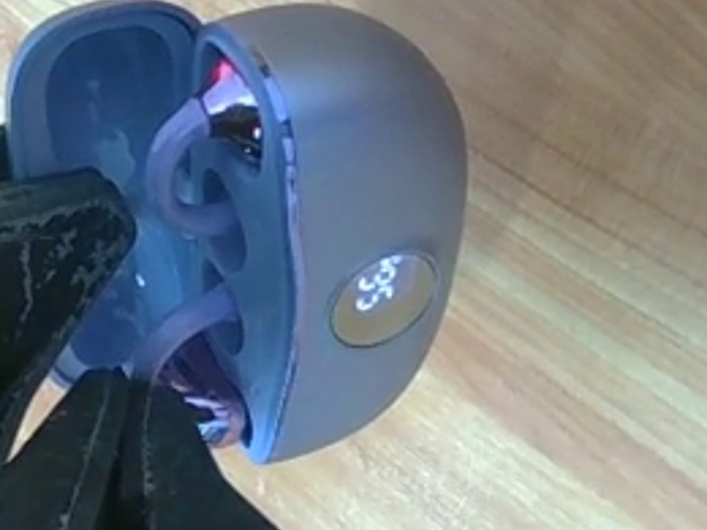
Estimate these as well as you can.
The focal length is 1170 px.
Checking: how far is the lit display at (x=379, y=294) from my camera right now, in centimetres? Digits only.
14.3
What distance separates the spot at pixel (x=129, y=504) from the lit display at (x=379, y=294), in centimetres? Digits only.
5.1
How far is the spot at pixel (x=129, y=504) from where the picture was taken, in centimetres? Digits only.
10.1
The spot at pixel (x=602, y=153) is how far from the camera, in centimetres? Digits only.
15.8
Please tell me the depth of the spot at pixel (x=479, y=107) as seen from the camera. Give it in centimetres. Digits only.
17.0
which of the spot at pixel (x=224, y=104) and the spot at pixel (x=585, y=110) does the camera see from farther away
spot at pixel (x=585, y=110)
